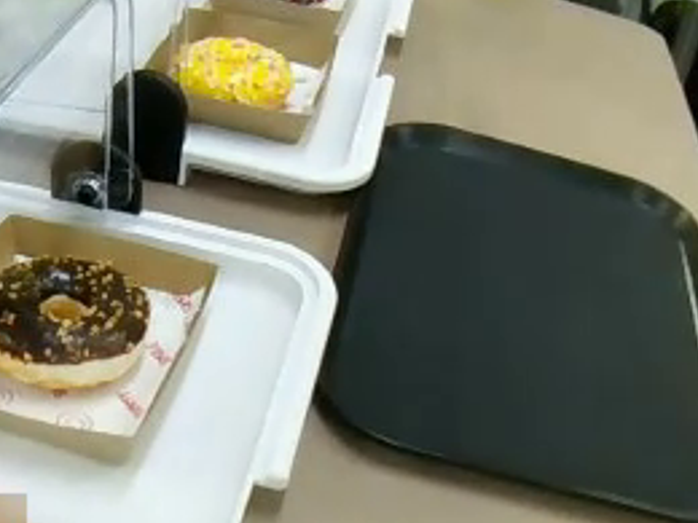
**Question:** Could you estimate how far the spot at column 473, row 12 is from the camera?
**Answer:** 100.2 cm

**Question:** Could you estimate how far the spot at column 675, row 205 is from the camera?
**Answer:** 75.0 cm

**Question:** Could you estimate how far the spot at column 693, row 63 is from the camera?
**Answer:** 206.0 cm

**Question:** Could you estimate how far the spot at column 181, row 403 is from the camera?
**Answer:** 49.4 cm

**Question:** Could you estimate how far the spot at column 178, row 336 is from the camera?
**Answer:** 52.7 cm

**Question:** Could you estimate how far the spot at column 49, row 205 is from the camera?
**Answer:** 58.0 cm

**Question:** How far away from the viewer does the spot at column 328, row 63 sit?
**Answer:** 80.3 cm

**Question:** Please compute the straight-line distance between the spot at column 675, row 205 and the spot at column 328, row 63.
**Answer:** 30.3 cm

